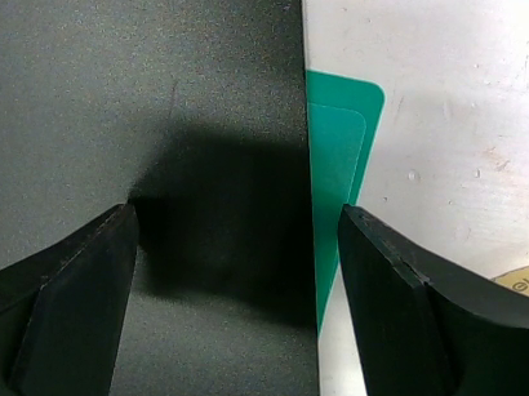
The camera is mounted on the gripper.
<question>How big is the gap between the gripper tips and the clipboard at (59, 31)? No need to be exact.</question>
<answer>7 centimeters</answer>
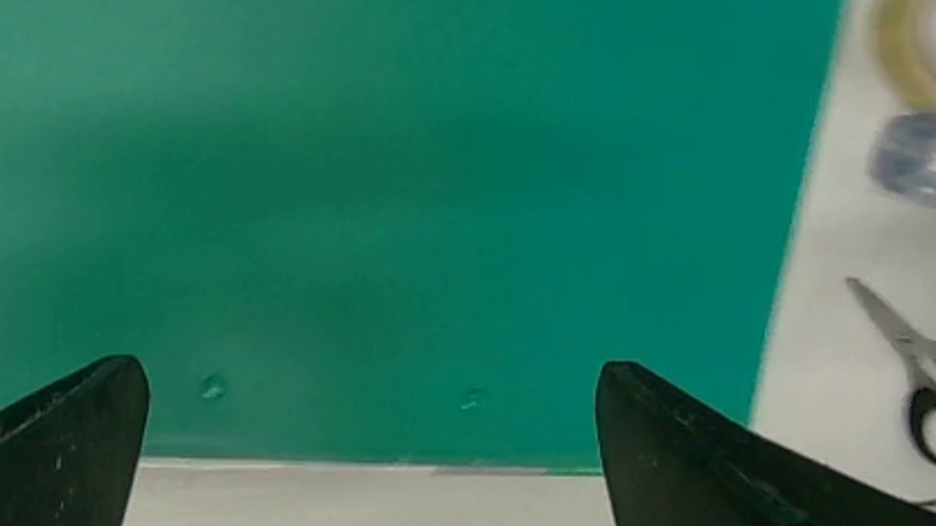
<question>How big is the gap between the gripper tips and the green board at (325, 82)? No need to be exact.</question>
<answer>14 centimeters</answer>
